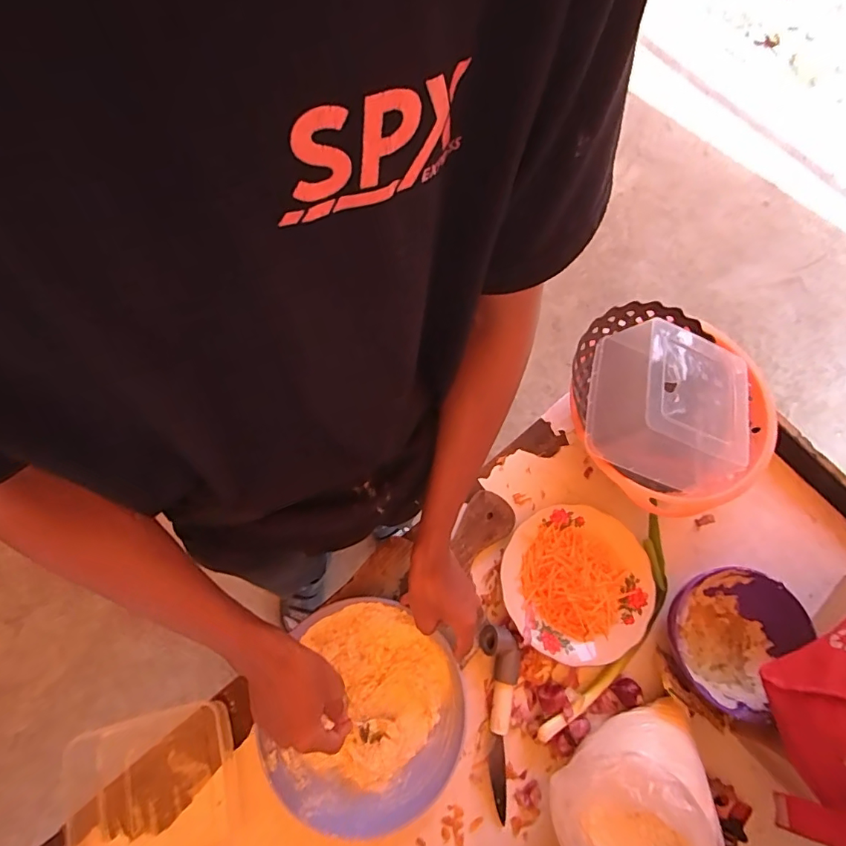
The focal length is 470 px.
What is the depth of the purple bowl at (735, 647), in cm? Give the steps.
Opposite edges: (687, 582), (806, 645)
True size ~ 15.6 cm
Size in the image = sqrt((806 - 687)**2 + (645 - 582)**2) = 135 px
Depth = focal length * true size / size in the image = 470 * 15.6 / 135 = 54.3 cm
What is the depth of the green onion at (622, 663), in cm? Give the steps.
Opposite edges: (658, 517), (541, 741)
True size ~ 30.4 cm
Size in the image = sqrt((658 - 541)**2 + (741 - 517)**2) = 253 px
Depth = focal length * true size / size in the image = 470 * 30.4 / 253 = 56.5 cm
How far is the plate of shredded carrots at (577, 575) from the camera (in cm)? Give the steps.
Opposite edges: (577, 504), (577, 666)
True size ~ 19.6 cm
Size in the image = 666 - 504 = 162 px
Depth = focal length * true size / size in the image = 470 * 19.6 / 162 = 56.9 cm
